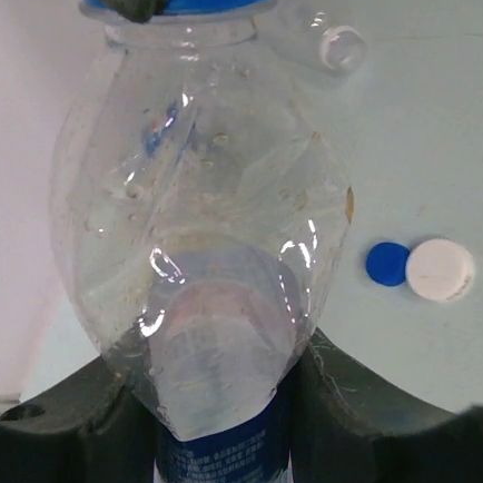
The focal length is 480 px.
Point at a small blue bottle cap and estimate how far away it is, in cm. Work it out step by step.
Pixel: (387, 256)
Opposite edges: (382, 284), (390, 243)
Span in pixels = sqrt((390 - 382)^2 + (284 - 243)^2) = 42 px
Actual span: about 2.8 cm
Depth = focal length * actual span / span in pixels = 480 * 2.8 / 42 = 32.0 cm
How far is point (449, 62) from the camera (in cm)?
32.6
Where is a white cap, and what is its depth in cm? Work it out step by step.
Pixel: (440, 265)
Opposite edges: (409, 260), (472, 281)
Span in pixels = sqrt((472 - 409)^2 + (281 - 260)^2) = 66 px
Actual span: about 4.0 cm
Depth = focal length * actual span / span in pixels = 480 * 4.0 / 66 = 29.1 cm
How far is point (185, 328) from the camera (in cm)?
8.5
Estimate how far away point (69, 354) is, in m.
0.677
